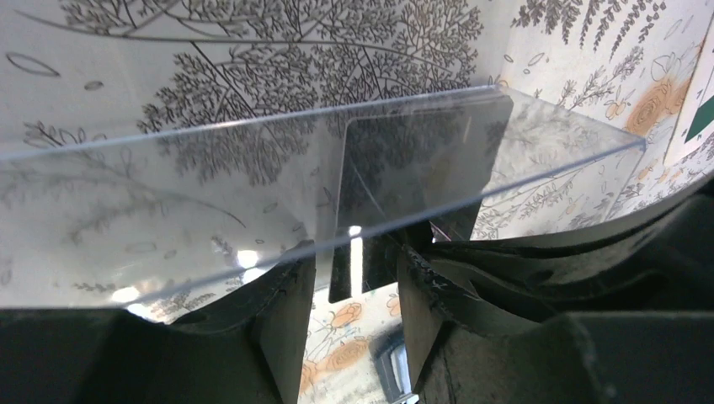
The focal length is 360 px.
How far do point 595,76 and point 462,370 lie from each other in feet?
0.643

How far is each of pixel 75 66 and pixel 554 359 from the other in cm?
11.1

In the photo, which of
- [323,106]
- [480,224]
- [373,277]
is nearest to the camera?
[323,106]

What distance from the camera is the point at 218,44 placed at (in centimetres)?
9.7

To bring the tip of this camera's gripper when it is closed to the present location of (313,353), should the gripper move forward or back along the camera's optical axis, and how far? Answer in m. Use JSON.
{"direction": "forward", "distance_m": 0.054}

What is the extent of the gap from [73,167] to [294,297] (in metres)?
0.069

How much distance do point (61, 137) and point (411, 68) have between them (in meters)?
0.108

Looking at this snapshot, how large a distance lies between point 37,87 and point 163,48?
0.029 meters

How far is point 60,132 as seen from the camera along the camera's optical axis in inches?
3.57

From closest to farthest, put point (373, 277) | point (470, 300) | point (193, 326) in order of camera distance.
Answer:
point (193, 326) < point (470, 300) < point (373, 277)

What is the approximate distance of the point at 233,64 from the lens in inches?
4.00

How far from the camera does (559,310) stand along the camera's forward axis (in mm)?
95

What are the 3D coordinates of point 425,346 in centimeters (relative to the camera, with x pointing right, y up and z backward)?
(1.5, -3.1, -8.1)

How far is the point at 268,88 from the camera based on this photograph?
0.362 feet

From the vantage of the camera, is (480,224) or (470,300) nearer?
(470,300)

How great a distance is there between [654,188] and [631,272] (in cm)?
34.3

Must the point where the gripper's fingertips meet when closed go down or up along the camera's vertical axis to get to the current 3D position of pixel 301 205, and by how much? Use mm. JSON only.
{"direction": "up", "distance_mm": 19}

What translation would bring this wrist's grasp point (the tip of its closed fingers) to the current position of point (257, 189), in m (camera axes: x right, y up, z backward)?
(-0.033, 0.024, 0.022)

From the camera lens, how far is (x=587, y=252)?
3.87 inches

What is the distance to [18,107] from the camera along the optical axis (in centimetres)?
8.4

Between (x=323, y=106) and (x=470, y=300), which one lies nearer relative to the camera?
(x=470, y=300)

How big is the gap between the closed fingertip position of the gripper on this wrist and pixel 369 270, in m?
0.035

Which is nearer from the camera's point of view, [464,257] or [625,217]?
[625,217]

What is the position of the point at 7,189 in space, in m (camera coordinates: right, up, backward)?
(-0.090, 0.004, -0.092)

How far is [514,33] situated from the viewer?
0.146 metres

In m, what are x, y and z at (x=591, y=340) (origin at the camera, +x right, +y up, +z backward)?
(0.021, -0.012, -0.032)

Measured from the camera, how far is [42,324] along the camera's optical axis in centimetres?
3.3
